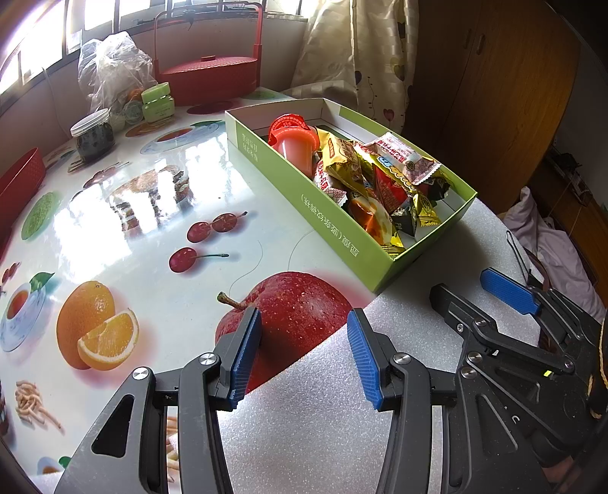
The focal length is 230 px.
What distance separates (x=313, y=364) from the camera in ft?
0.369

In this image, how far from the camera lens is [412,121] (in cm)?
68.7

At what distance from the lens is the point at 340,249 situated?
6.11 inches

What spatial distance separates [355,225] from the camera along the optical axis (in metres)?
0.129

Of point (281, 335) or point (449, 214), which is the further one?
point (449, 214)

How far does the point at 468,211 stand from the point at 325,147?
0.567 ft

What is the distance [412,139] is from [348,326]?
0.899 meters

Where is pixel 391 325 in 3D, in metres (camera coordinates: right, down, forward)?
(0.054, 0.043, 0.130)

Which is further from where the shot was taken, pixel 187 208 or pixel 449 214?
pixel 449 214

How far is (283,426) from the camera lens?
0.091 m

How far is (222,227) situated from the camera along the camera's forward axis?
164mm

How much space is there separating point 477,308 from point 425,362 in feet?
0.147

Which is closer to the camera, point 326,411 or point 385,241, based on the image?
point 326,411

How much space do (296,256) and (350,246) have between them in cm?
3.8

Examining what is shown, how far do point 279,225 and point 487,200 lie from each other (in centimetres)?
94.9

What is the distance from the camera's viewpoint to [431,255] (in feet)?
0.547

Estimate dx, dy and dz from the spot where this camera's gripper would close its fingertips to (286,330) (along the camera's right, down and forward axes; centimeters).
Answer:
(-0.9, 0.8, -0.4)

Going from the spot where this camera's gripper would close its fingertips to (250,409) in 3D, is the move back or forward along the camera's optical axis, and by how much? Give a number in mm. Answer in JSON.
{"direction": "back", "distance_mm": 35}

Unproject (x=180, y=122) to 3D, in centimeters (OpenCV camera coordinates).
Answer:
(-18.8, -20.5, 28.3)

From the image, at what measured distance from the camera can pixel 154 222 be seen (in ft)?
0.525

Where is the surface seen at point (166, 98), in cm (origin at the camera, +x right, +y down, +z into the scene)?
(-21.6, -24.9, 26.2)

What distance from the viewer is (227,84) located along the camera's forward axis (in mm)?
336

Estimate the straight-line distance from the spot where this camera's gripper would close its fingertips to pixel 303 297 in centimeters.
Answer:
1.3

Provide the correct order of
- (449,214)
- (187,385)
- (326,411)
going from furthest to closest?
1. (449,214)
2. (326,411)
3. (187,385)

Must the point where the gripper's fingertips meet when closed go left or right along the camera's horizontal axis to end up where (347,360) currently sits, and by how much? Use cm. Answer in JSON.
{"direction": "right", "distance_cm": 2.5}

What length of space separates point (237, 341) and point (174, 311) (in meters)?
0.063

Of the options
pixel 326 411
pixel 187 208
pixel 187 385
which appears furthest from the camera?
pixel 187 208
